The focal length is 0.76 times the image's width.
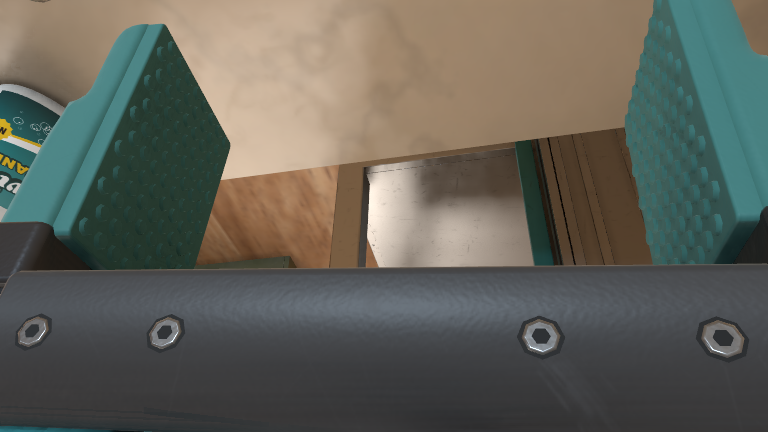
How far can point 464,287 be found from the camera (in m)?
0.07

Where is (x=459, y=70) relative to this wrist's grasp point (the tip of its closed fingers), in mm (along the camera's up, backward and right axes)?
(68, -271, 46)

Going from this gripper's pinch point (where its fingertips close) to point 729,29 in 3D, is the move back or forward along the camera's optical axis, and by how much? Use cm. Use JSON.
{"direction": "back", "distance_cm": 3.4}

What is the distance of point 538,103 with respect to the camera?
419 millimetres

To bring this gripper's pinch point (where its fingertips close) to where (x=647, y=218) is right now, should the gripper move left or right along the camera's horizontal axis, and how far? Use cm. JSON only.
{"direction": "right", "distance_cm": 4.6}

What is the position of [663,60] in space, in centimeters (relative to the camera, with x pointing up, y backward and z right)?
(2.7, -10.4, 4.9)

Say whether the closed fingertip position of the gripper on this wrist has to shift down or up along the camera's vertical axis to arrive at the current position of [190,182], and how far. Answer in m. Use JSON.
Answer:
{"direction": "down", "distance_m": 0.023}

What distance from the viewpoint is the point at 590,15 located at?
363 mm

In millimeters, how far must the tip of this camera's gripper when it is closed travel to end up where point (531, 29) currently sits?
274

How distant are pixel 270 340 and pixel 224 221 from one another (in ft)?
6.69

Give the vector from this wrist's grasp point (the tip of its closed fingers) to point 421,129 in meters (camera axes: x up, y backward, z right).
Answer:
(0.035, -0.314, 0.023)

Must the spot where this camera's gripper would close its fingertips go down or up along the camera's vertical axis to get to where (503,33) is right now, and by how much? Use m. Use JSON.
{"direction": "up", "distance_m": 0.086}

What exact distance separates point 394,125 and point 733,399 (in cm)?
39.3

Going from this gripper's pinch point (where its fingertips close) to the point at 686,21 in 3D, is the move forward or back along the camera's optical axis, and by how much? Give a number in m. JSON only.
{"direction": "back", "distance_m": 0.031}

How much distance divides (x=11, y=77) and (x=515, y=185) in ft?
2.14

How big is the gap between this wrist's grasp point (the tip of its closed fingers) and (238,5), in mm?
273

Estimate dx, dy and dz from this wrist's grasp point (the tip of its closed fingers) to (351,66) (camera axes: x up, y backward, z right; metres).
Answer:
(0.071, -0.270, -0.027)

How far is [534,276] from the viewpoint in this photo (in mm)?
67

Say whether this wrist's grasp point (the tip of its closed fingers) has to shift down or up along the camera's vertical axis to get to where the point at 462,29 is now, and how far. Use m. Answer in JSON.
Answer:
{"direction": "up", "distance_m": 0.088}

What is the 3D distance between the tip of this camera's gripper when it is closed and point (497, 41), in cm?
27.4
